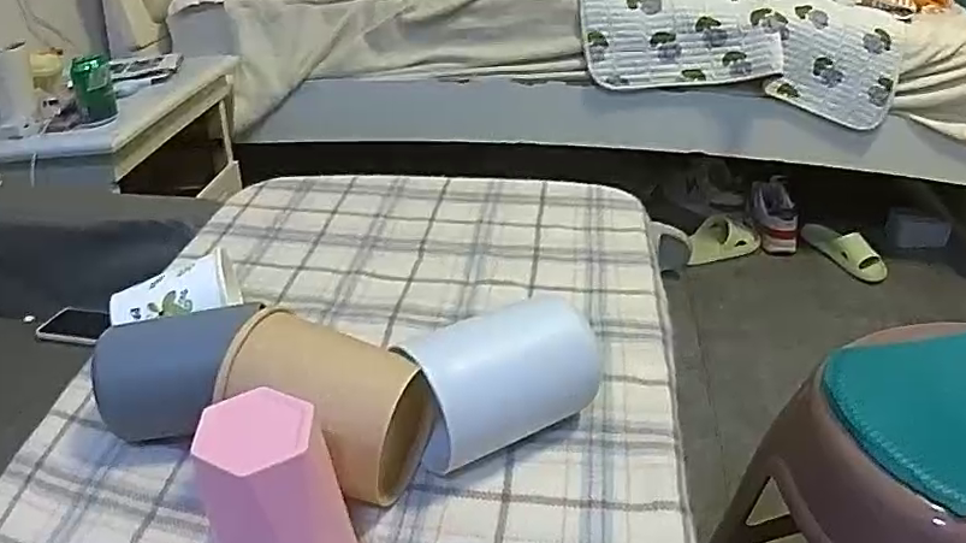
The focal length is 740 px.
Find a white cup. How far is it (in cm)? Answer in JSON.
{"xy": [513, 384], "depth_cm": 36.8}
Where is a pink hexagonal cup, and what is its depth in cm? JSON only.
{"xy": [278, 511], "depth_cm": 27.3}
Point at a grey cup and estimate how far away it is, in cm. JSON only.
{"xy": [158, 378], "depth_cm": 37.5}
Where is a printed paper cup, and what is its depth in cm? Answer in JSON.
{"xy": [176, 294], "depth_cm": 43.7}
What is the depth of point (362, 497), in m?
0.348
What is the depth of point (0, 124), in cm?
110.3
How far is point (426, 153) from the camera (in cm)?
157.6
